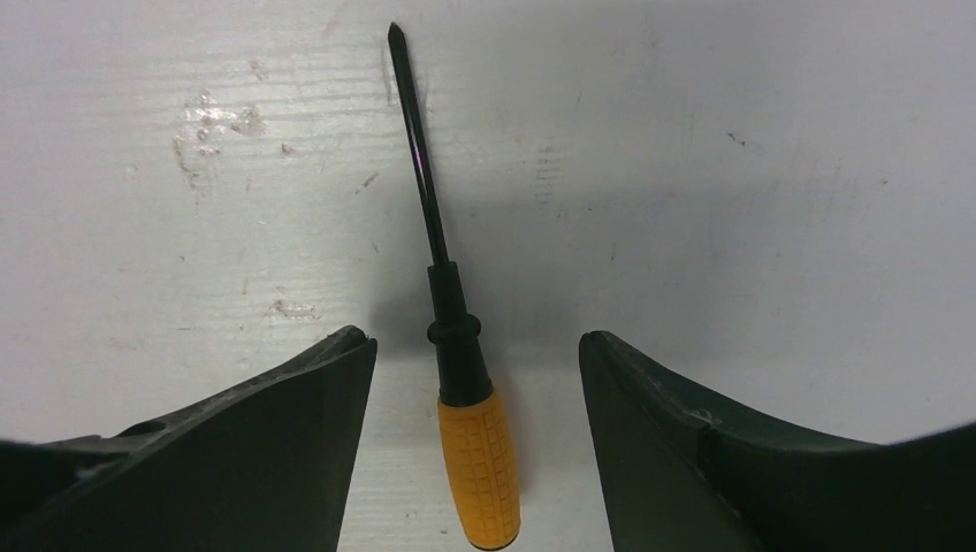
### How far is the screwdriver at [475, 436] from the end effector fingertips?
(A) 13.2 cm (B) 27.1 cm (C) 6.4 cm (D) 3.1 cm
D

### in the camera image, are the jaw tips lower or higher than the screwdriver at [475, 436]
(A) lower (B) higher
B

